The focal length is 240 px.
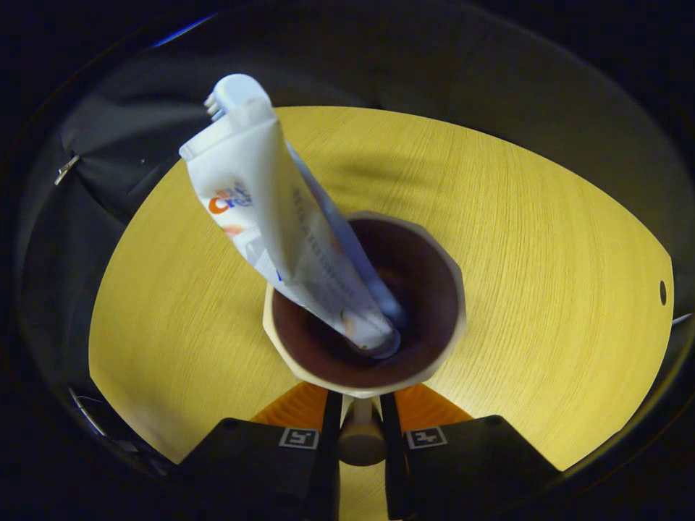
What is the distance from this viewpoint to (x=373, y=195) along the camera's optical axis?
223 millimetres

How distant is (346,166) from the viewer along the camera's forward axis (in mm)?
245

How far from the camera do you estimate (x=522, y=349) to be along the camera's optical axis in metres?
0.146

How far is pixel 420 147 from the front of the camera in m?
0.244

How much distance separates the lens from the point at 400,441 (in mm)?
58

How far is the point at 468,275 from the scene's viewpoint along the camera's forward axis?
7.07 inches

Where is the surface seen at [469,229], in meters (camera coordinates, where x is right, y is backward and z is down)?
(0.114, -0.195, -0.033)

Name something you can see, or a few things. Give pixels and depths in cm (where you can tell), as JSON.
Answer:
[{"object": "toothpaste", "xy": [270, 210]}, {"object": "toothbrush", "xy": [230, 90]}, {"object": "desktop", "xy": [545, 253], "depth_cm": 17.4}, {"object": "cup", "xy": [364, 383]}]

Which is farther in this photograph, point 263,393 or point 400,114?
point 400,114

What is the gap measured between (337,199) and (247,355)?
0.623 ft

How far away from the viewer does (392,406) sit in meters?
0.086

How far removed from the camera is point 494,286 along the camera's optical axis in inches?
6.76

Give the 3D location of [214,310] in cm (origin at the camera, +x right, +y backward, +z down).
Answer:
(-13.3, -20.0, 5.5)

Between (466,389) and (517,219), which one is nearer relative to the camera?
(466,389)

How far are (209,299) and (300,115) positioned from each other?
339 mm

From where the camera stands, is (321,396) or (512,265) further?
(512,265)

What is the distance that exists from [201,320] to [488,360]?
10.68 inches

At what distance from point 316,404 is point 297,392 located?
0.66 inches
